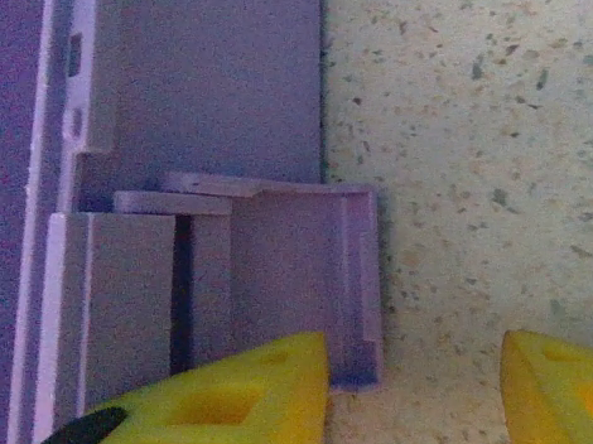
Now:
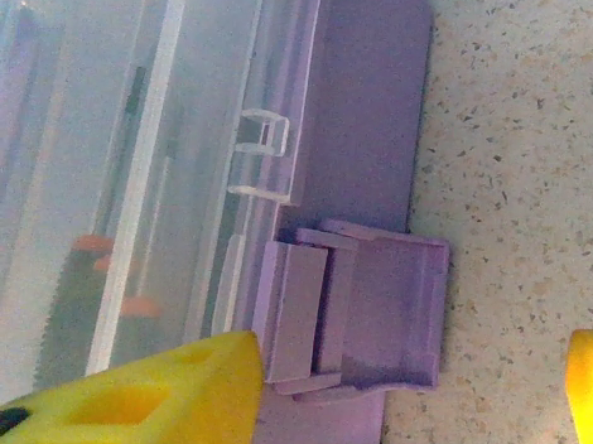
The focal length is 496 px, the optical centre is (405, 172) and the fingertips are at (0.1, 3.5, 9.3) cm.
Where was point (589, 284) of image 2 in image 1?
[467, 248]
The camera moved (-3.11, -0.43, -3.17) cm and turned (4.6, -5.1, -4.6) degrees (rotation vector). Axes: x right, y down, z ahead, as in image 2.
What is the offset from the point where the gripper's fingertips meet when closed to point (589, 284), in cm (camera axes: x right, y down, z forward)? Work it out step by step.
Same point in image 1: (467, 248)
Lens distortion: small
With the camera's turn undone = (467, 248) rotated by (-4.6, 5.1, 4.6) degrees = (506, 298)
Shift in x = 506 - 589 = -83 px
Pixels from centre = 506 - 405 = 101 px
Depth = (focal length * move right - pixels from centre * move ahead) / shift = (496 * (-3.11) - 101 * (-3.17)) / (-83) = (-1542.56 - (-320.17)) / (-83) = -1222.39 / (-83) = 14.7 cm
Right of the camera = (x - centre x) * depth / focal length = (589 - 405) * 14.7 / 496 = 5.5 cm
Down from the camera = (y - centre y) * depth / focal length = (284 - 172) * 14.7 / 496 = 3.3 cm
From the fingertips = (right, down, depth) - fingertips = (5.5, 3.3, 14.7) - (0.1, 3.5, 9.3) = (5.4, -0.2, 5.4) cm
Would the fingertips close on that exact spot? no
